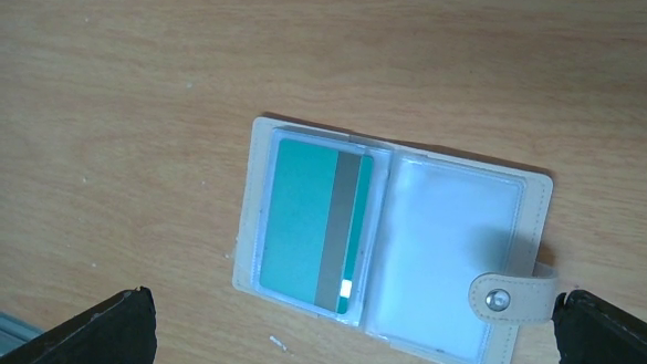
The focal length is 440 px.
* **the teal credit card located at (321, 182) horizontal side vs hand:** left
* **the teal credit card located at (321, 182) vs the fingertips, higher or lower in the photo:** higher
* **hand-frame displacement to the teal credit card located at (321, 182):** left: 1.7 cm; down: 3.8 cm; forward: 13.0 cm
